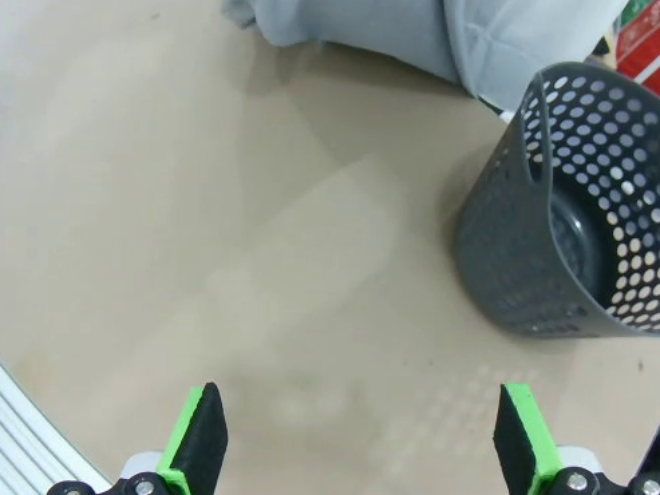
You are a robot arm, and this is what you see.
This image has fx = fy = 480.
Input: What depth does the camera see the surface at (576, 398) at (mm)?
Output: Maybe 489 millimetres.
Input: Could you estimate how far the surface at (192, 228) is from the camera (mm)?
Output: It's 486 millimetres away.
Input: How far away does the surface at (648, 384) sit from the point where this was shot (mm)?
Output: Estimated at 506 millimetres.
Input: Give me the direct distance from the surface at (576, 398) to the surface at (192, 228). Report lengths in mm.
Output: That's roughly 463 millimetres.
